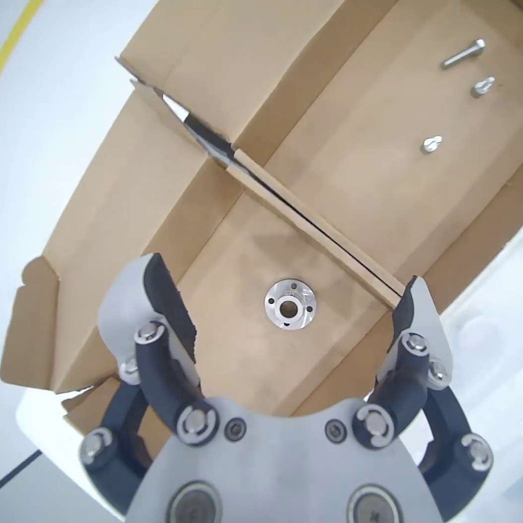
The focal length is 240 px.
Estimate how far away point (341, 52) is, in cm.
20.9
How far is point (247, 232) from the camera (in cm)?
25.8
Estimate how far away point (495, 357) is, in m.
0.247
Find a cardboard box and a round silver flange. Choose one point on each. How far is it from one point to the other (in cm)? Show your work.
Cardboard box: pixel (330, 95), depth ≈ 23.3 cm
Round silver flange: pixel (290, 300), depth ≈ 25.1 cm
Offset across the image ≈ 21.2 cm
Depth offset = 25.1 - 23.3 = 1.8 cm
Total distance = √(offset across the image² + depth offset²) = √(21.2² + 1.8²) = 21.3 cm
